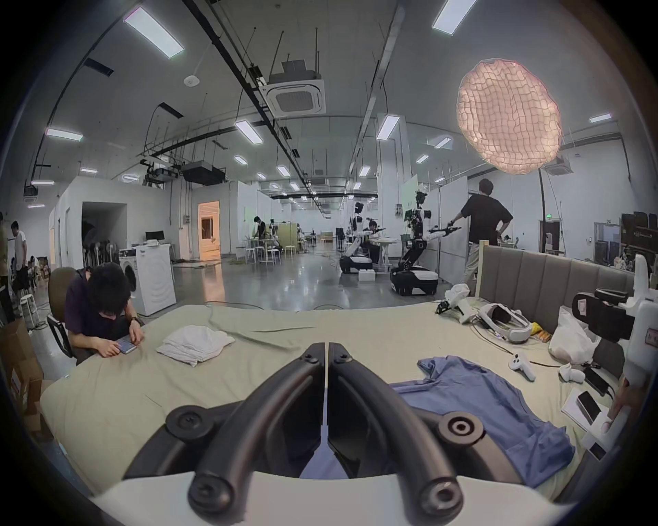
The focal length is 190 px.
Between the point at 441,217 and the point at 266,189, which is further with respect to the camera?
the point at 266,189

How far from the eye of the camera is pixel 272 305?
2355mm

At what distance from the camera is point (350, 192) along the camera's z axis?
7019 millimetres

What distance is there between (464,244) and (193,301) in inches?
161.01

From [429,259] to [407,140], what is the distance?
4379 mm

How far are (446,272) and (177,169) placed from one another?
8363mm

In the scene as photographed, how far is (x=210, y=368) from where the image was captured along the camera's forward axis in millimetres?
487

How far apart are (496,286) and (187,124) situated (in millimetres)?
7467

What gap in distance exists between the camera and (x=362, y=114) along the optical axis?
16.182ft

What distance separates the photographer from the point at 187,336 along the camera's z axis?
591 millimetres

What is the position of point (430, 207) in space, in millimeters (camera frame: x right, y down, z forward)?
(2084, -1152, 3539)

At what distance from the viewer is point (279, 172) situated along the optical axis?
278.11 inches

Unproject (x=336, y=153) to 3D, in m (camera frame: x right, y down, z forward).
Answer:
(0.279, -4.471, 7.093)

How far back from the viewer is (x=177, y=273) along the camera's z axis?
424.8cm

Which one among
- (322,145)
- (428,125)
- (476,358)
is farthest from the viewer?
(322,145)

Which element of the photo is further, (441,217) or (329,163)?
(329,163)

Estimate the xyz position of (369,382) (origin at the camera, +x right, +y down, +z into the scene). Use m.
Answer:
(0.017, 0.049, 0.070)

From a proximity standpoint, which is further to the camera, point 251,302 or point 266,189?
point 266,189

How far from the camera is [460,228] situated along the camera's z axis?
234.1cm

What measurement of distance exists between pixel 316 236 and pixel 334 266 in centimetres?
238.8

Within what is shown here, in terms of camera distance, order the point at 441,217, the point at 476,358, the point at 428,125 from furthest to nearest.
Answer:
the point at 428,125 → the point at 441,217 → the point at 476,358

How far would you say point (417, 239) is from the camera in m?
2.649

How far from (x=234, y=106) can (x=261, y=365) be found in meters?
5.670
